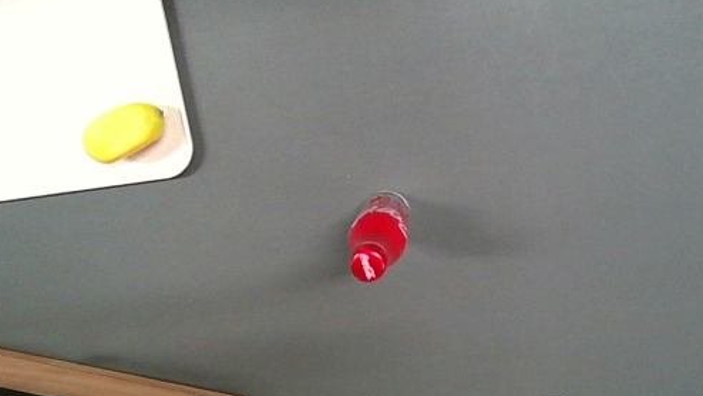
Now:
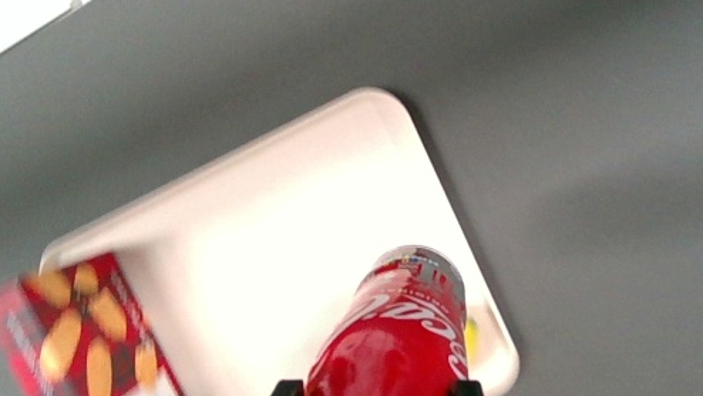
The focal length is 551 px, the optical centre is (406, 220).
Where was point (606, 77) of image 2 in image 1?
out of view
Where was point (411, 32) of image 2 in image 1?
out of view
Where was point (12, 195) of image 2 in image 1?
out of view
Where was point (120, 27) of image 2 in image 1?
out of view
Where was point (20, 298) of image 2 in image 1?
out of view
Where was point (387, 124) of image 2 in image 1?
out of view
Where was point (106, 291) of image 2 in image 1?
out of view
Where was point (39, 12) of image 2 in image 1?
out of view
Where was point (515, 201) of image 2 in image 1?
[210, 31]
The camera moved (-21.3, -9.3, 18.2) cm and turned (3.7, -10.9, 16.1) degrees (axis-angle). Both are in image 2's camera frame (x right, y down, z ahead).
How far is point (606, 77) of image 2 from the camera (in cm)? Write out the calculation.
In image 1: out of view, so can't triangulate
Estimated depth ~ 38.9 cm
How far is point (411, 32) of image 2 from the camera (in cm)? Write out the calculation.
In image 1: out of view, so can't triangulate
Estimated depth ~ 40.2 cm
